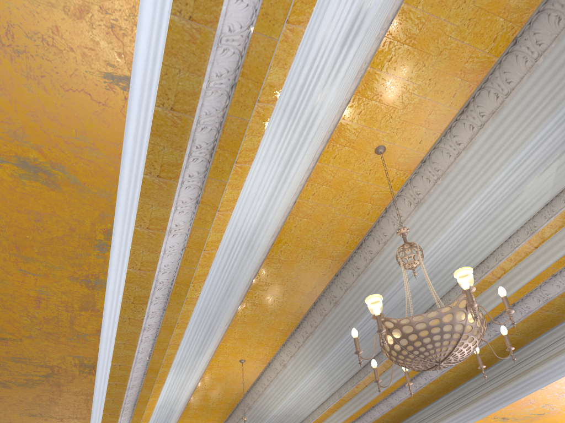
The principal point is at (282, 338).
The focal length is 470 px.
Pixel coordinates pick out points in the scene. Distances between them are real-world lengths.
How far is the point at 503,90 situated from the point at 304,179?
1.63m

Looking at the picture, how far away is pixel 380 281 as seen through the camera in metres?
5.07

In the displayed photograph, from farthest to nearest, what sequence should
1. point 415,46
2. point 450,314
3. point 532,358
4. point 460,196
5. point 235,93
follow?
point 532,358
point 460,196
point 415,46
point 450,314
point 235,93

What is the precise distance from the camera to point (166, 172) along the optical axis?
106 inches

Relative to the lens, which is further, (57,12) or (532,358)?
(532,358)

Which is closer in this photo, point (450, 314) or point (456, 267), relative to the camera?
point (450, 314)

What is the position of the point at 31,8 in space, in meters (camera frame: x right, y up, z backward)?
(-0.76, 1.01, -1.44)

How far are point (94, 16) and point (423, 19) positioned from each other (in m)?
2.55

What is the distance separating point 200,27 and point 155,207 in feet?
3.60

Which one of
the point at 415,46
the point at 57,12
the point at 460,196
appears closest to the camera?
the point at 57,12

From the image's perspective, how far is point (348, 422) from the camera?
22.8 feet

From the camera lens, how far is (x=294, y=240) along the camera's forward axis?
4.96m

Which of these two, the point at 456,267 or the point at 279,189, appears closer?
the point at 279,189

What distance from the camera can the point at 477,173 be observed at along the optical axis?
3.87 m

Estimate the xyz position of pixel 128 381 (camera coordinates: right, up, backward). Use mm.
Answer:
(-1613, -452, -4943)

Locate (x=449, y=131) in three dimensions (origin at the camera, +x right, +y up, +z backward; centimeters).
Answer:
(138, 171, -390)

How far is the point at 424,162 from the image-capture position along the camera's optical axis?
417 cm

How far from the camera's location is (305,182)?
425cm

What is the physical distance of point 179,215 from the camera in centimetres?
302

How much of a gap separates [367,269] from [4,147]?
3.86 metres

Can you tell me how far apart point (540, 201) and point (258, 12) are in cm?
285

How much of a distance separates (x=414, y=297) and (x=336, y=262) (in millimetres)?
940

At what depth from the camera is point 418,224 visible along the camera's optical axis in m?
4.46
